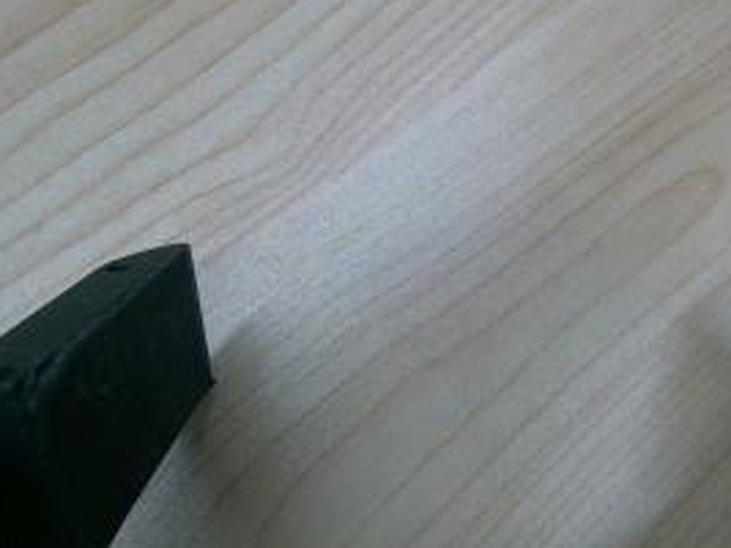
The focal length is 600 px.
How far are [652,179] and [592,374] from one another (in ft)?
0.132

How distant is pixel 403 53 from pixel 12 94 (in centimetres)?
7.8

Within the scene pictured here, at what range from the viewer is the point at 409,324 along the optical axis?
0.099m

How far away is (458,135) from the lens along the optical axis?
11.4 centimetres

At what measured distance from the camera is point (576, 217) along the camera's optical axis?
0.104m

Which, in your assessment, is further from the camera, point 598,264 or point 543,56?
point 543,56

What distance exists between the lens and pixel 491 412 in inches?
3.61

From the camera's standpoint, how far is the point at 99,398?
63 mm

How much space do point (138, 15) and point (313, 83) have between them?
0.043m

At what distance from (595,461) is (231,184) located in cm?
8.0

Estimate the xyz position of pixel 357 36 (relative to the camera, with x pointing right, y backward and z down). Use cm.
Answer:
(-0.1, -12.7, -4.9)

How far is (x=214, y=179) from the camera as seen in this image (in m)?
0.115

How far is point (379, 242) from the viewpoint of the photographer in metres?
0.106

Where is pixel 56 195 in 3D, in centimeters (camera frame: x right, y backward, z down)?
(-5.6, -11.7, -1.4)

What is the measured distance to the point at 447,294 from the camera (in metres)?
0.101

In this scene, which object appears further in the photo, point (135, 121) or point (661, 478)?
point (135, 121)

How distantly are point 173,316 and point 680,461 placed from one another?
0.250 ft

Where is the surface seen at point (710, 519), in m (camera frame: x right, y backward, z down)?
(0.051, -0.081, 0.037)

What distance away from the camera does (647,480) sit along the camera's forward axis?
84mm

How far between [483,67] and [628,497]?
0.086 m
